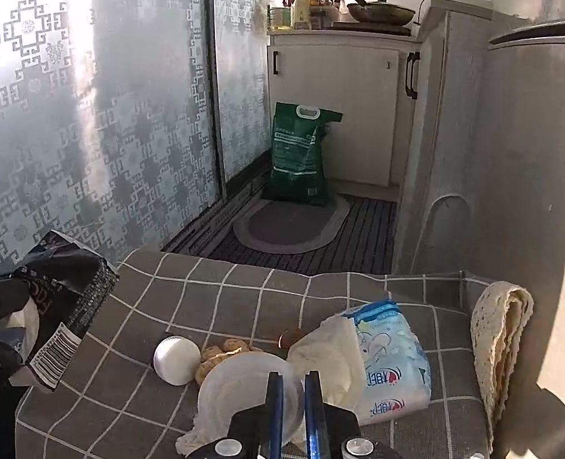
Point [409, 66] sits 81 cm from the camera.
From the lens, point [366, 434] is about 16 cm away.
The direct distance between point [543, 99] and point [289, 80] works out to 129 cm.
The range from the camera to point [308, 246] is 114 cm.
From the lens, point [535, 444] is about 11 cm away.
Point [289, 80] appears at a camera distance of 133 cm.
